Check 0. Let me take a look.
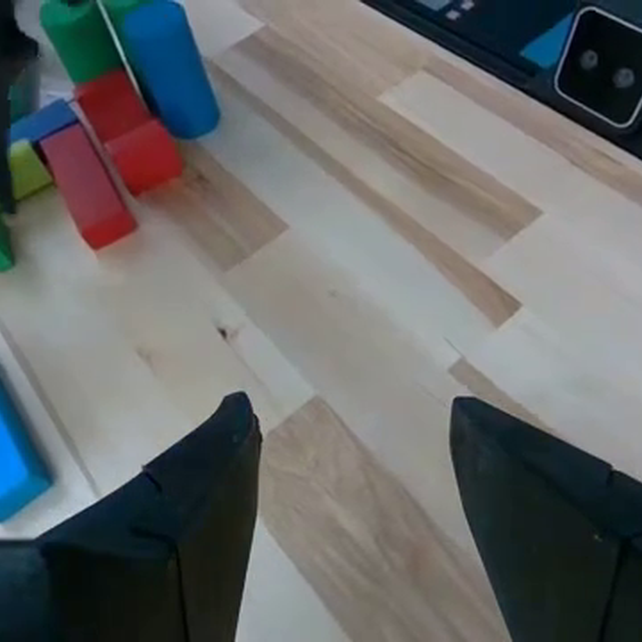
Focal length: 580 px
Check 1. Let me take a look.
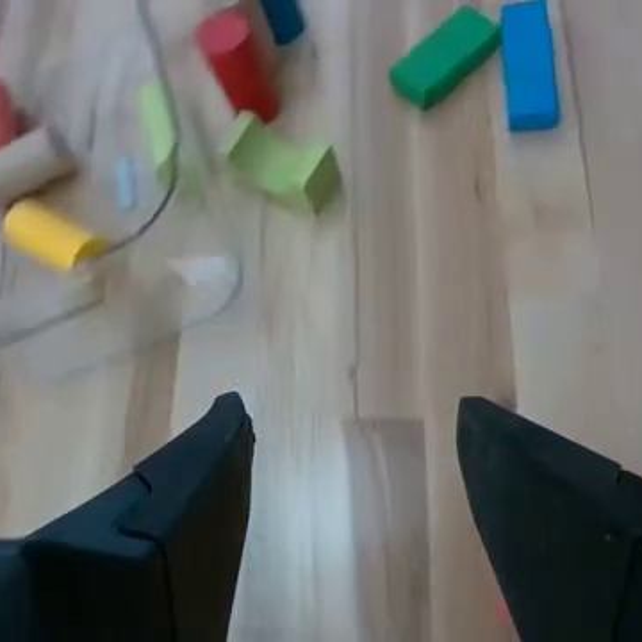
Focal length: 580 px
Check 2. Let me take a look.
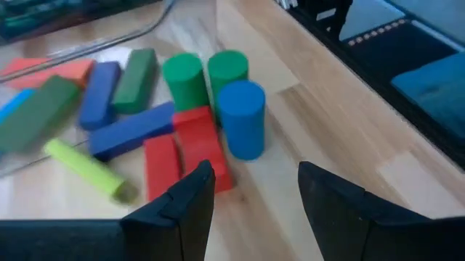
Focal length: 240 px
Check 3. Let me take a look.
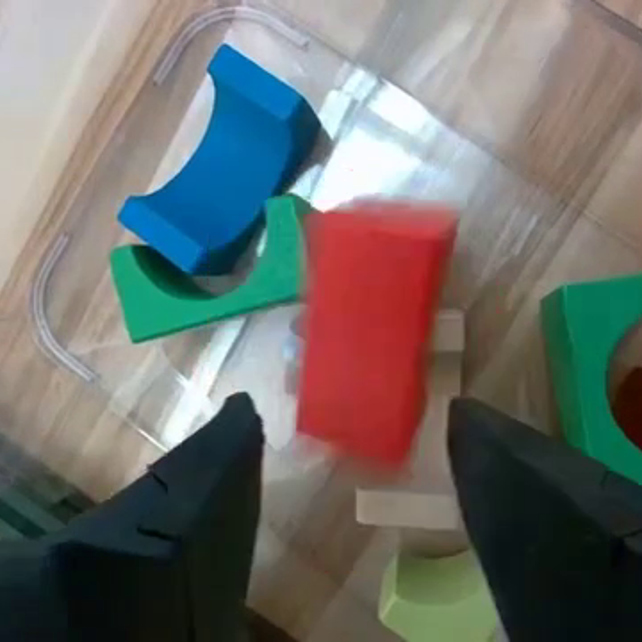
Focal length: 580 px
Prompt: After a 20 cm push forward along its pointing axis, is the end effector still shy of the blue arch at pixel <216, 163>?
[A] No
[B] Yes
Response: A

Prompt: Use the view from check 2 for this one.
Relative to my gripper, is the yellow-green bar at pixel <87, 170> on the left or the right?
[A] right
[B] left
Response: B

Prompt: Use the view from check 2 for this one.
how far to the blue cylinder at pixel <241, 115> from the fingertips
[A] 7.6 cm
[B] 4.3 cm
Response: B

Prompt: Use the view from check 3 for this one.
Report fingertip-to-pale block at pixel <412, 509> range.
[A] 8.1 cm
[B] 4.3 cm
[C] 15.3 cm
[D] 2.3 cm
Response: A

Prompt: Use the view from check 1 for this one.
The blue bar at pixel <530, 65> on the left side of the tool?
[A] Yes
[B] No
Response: B

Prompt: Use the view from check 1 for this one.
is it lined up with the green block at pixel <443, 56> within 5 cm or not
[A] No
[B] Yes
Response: A

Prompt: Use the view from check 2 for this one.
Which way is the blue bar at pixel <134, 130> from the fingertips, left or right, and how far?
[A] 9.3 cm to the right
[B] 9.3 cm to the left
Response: B

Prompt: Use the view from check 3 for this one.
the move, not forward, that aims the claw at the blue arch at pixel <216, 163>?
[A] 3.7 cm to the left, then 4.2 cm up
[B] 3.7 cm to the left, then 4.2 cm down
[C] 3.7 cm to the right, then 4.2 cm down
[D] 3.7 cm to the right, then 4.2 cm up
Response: A

